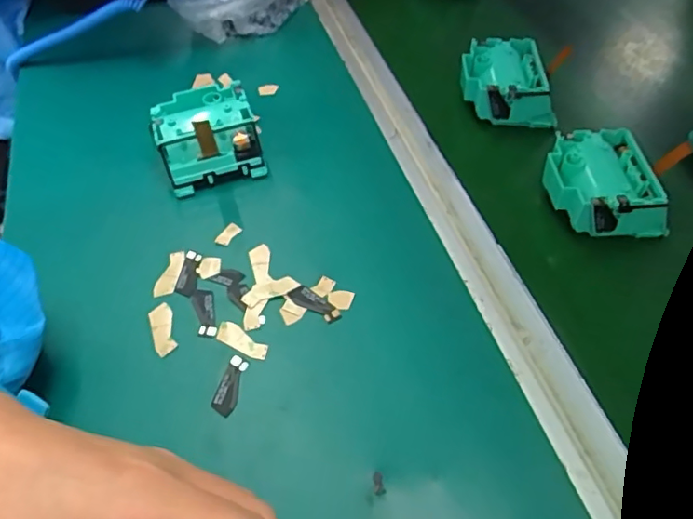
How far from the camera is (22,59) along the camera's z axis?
53.4 centimetres

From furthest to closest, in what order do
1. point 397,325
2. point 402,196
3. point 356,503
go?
point 402,196 > point 397,325 > point 356,503

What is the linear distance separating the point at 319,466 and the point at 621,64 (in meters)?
0.534

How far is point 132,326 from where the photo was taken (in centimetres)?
35.2

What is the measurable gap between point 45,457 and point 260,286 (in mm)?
183

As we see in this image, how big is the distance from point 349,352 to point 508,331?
10.0 centimetres

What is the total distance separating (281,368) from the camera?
0.327 meters

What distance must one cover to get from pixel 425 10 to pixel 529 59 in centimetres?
22.0

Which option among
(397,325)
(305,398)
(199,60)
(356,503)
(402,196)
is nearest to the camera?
(356,503)

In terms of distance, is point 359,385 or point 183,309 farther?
point 183,309

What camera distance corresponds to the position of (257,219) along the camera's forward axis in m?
0.401

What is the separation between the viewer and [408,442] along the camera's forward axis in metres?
0.300

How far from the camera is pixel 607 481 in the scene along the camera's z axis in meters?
0.286

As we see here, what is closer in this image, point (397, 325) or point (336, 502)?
point (336, 502)

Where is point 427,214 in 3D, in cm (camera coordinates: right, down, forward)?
(5.9, -3.3, 40.1)

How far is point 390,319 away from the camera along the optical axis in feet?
1.150

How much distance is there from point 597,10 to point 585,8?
0.013 metres

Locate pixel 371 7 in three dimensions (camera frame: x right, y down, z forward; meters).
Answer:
(0.030, -0.307, 0.665)

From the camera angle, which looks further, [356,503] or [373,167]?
[373,167]

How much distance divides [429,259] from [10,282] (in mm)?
251

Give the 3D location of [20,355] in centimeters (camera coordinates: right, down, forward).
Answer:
(-17.0, 5.0, 28.4)

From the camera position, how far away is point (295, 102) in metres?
0.486

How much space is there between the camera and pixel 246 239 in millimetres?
388
